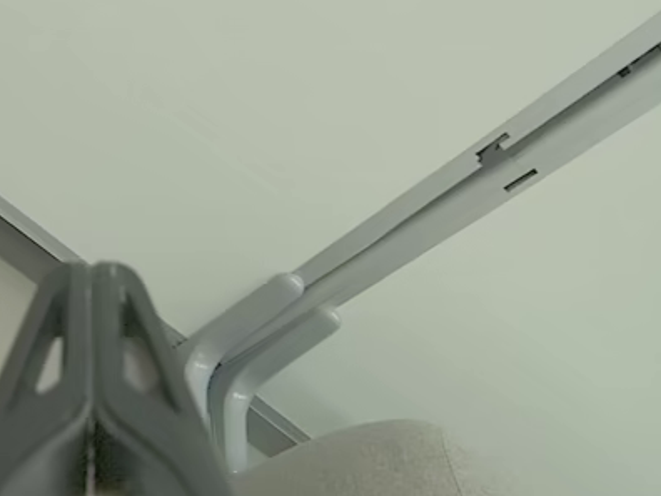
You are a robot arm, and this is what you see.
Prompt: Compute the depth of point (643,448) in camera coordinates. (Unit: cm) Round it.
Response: 123 cm

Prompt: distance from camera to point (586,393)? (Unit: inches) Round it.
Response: 45 in

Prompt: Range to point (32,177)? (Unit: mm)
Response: 818 mm

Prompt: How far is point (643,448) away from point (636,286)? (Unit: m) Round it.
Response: 0.29 m

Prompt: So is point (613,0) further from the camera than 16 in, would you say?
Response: yes

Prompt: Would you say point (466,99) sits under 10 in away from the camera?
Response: no

